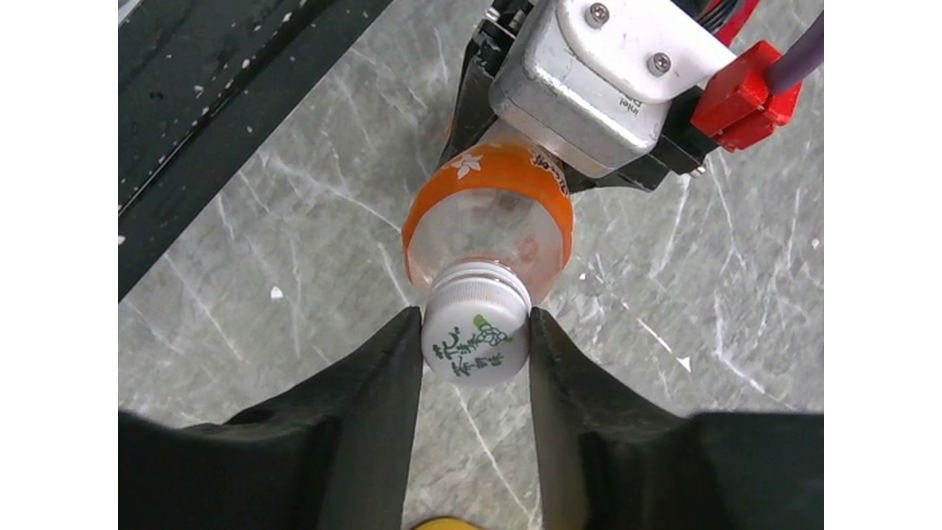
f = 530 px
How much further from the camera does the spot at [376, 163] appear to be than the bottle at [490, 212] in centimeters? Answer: 20.3 centimetres
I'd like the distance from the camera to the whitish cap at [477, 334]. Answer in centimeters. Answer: 13.6 centimetres
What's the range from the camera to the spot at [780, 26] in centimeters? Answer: 41.8 centimetres
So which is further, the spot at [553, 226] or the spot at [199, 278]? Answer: the spot at [199, 278]
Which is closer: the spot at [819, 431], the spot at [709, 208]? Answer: the spot at [819, 431]
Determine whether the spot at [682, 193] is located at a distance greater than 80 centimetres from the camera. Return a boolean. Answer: false
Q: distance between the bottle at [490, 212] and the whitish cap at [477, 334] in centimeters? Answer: 4.8 centimetres
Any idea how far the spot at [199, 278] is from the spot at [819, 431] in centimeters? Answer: 39.4 centimetres
